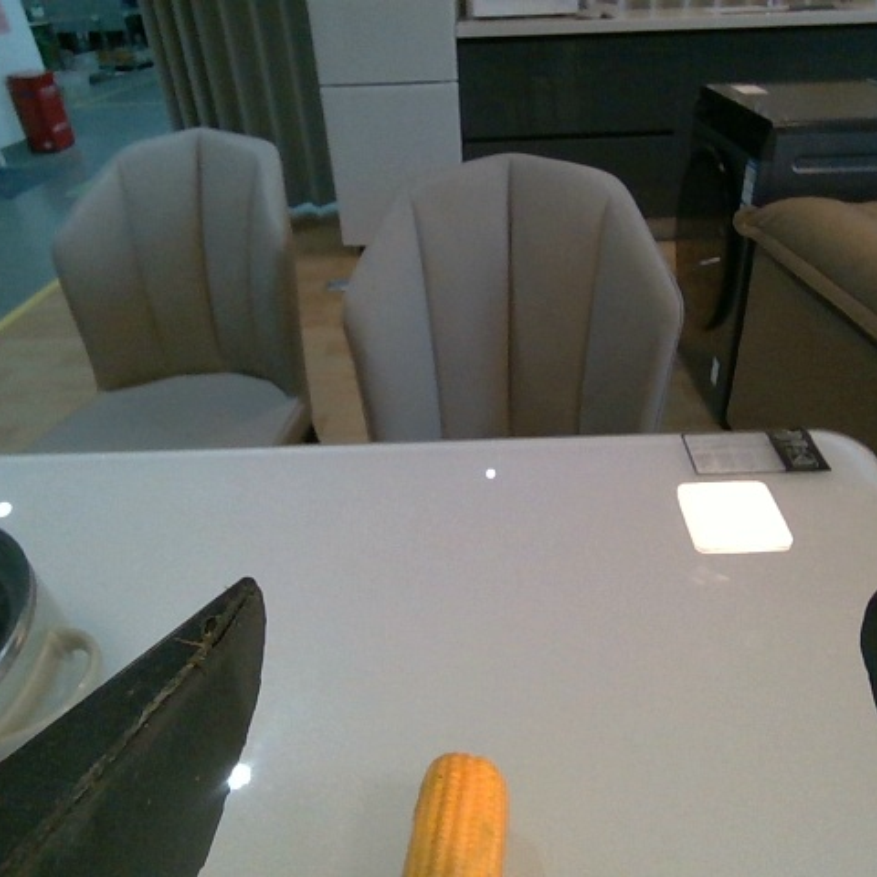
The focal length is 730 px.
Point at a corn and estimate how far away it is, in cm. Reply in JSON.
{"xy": [457, 813], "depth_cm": 36.7}
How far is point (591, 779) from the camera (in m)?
0.450
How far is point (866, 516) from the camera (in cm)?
67.9
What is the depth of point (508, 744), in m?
0.473
